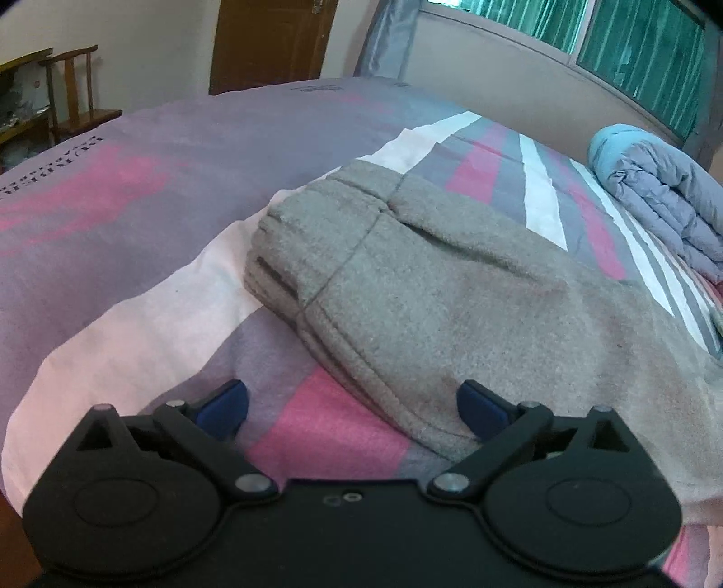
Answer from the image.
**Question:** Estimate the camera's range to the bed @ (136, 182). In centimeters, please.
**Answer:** Roughly 22.3 centimeters from the viewpoint.

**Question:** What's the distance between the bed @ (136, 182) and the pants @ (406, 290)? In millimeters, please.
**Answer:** Best guess: 234 millimeters.

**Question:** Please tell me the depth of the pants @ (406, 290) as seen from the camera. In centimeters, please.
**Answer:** The pants @ (406, 290) sits about 16.8 centimeters away.

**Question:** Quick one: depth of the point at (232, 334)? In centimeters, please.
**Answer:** Close to 15.0 centimeters.

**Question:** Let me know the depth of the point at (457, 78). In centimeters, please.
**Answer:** The depth is 128.2 centimeters.

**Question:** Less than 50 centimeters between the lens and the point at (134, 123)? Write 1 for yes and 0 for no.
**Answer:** 1

